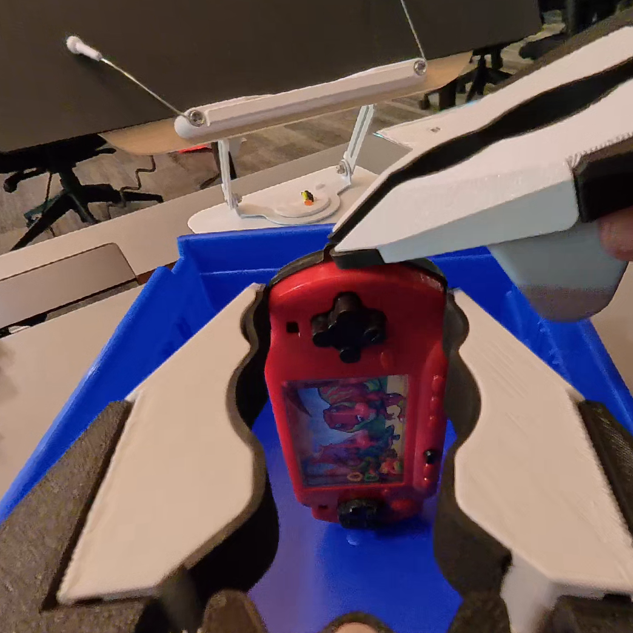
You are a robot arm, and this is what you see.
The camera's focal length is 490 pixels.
Do you think the red handheld game toy at (353, 396) or point (65, 222) is closer to the camera?
The red handheld game toy at (353, 396).

Quick one: the blue bin at (180, 308) nearer the lens than the stand at (281, 200)? Return a boolean.
True

From this vantage point, how far off is point (556, 130)?
11.0 cm.

Which is closer: point (282, 346), point (211, 370)?
Point (211, 370).

